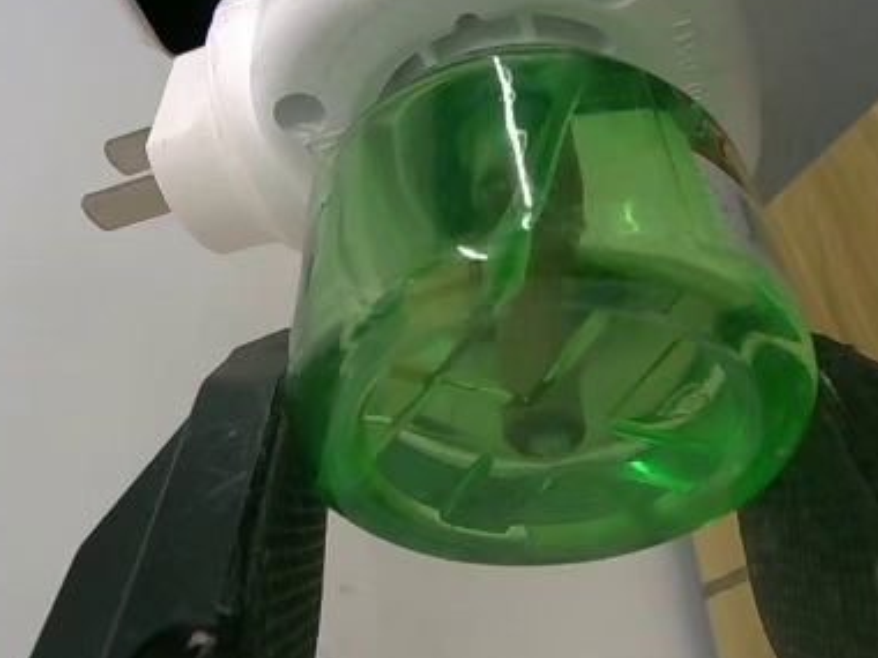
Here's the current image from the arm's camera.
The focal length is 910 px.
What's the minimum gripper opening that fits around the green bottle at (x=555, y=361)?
4.2 cm
